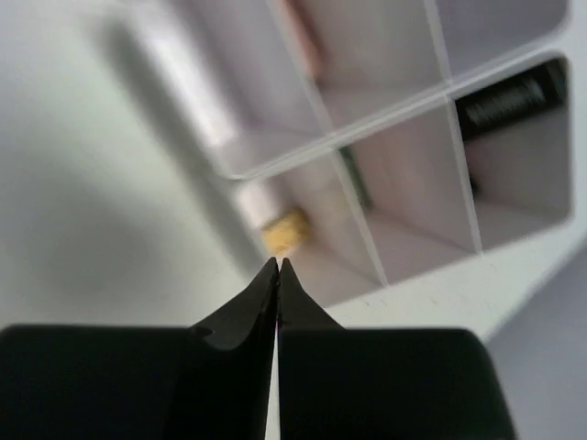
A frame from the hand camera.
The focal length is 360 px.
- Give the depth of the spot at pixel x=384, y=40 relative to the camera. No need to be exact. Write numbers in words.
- One hundred sixty-two millimetres
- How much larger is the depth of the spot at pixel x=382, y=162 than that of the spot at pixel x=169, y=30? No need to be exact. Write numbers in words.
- Thirty-two millimetres
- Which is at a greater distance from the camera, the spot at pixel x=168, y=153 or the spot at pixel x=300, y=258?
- The spot at pixel x=300, y=258
